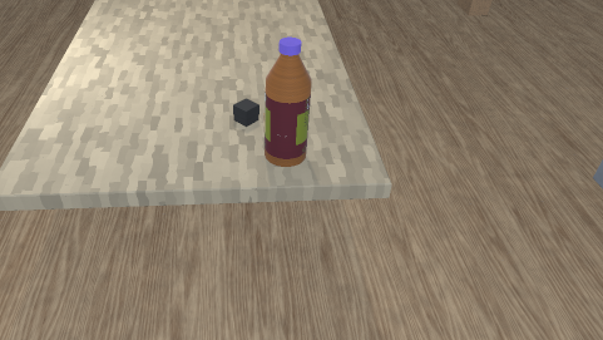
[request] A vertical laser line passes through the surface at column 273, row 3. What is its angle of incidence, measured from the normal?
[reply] 0 deg
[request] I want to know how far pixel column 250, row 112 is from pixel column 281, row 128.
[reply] 0.132 m
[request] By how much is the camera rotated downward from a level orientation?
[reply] 38 deg
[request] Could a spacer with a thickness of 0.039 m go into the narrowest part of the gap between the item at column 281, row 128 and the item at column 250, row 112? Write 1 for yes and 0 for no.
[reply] 1
